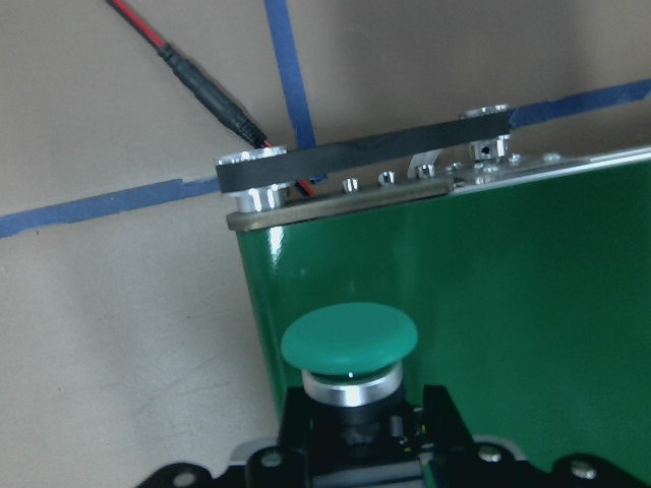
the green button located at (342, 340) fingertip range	4 cm
